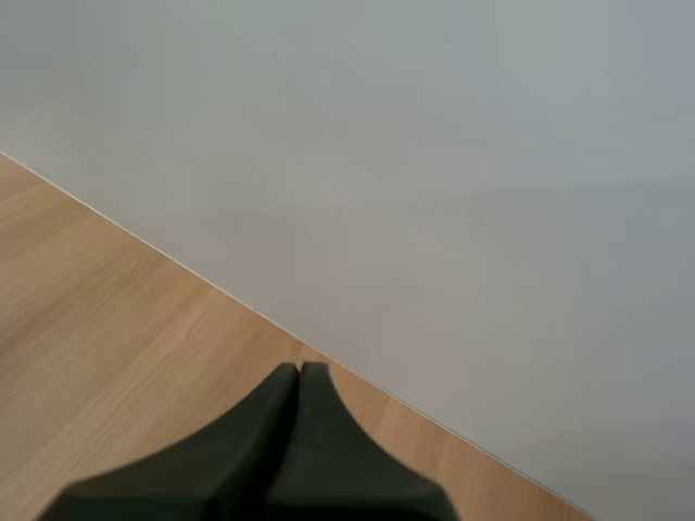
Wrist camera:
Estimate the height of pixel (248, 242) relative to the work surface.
109 millimetres.
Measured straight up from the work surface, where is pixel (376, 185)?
258 millimetres.
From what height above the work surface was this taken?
454 millimetres.
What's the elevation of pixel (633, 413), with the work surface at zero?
179 millimetres.
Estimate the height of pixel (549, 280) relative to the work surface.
260 millimetres.
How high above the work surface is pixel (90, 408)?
0 millimetres.
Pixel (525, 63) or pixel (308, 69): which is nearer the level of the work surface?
Pixel (308, 69).
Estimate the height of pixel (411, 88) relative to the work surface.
343 millimetres.
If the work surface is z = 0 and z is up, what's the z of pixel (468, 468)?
0 millimetres.
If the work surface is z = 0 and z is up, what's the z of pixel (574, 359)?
200 millimetres.
